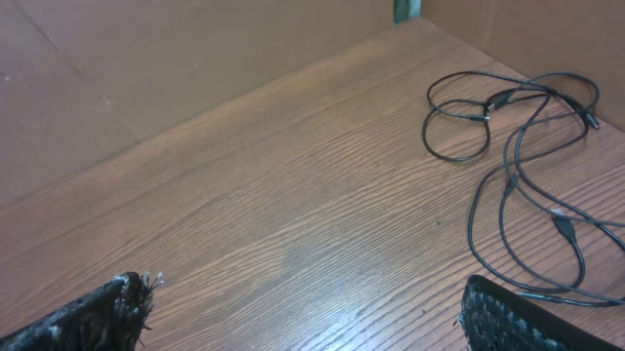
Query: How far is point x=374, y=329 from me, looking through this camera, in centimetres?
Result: 38.5 cm
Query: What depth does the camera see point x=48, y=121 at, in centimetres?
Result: 61.0 cm
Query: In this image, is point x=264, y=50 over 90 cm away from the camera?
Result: no
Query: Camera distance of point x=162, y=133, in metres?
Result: 0.718 m
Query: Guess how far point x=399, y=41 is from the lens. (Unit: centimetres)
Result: 73.3 cm
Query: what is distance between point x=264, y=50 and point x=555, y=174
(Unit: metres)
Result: 0.580 m
